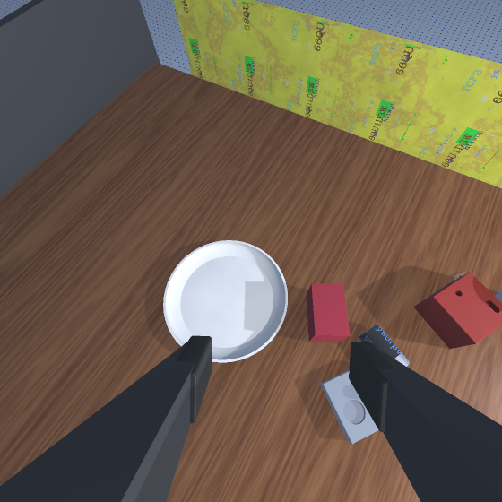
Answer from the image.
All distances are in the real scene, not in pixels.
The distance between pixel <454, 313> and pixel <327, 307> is 0.162 metres.
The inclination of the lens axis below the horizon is 64 degrees.
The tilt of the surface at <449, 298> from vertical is 90 degrees.
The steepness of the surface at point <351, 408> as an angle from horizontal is 0 degrees.
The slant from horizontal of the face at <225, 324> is 0 degrees.
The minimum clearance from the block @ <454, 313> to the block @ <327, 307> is 0.116 metres.
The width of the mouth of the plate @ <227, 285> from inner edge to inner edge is 0.184 metres.
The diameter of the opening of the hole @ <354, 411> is 0.027 metres.
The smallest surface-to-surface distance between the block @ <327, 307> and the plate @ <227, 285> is 0.030 metres.
